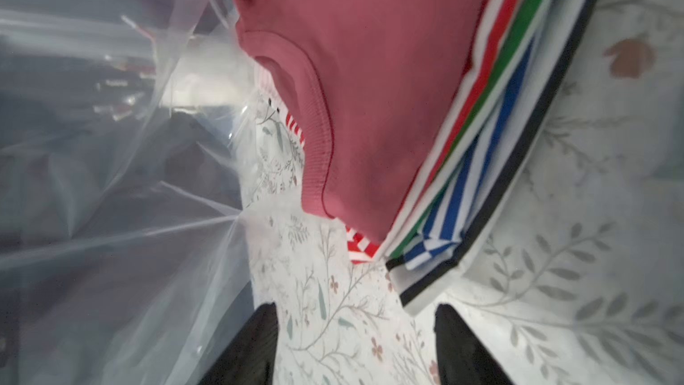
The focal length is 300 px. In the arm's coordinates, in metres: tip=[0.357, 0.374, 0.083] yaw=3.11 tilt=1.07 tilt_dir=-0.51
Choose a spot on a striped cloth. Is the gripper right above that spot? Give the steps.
Striped cloth: at (444, 225)
Going straight down, the gripper lands at: (491, 273)
Error right in the image ≈ -0.009 m
Error up in the image ≈ 0.020 m
Image right, in the arm's axes = (cos(yaw), sin(yaw)) = (cos(3.11), sin(3.11)) = (-1.000, 0.032)
Image up, in the arm's axes = (-sin(yaw), cos(yaw)) = (-0.032, -1.000)
Move = error right × image right + error up × image up = -0.009 × (-1.000, 0.032) + 0.020 × (-0.032, -1.000) = (0.008, -0.020) m
New position = tip + move = (0.357, 0.374) + (0.008, -0.020) = (0.365, 0.354) m
Distance to move = √(0.008² + (-0.020)²) = 0.022 m
Lined up (within 0.02 m)? 0.022 ≥ 0.02, so no
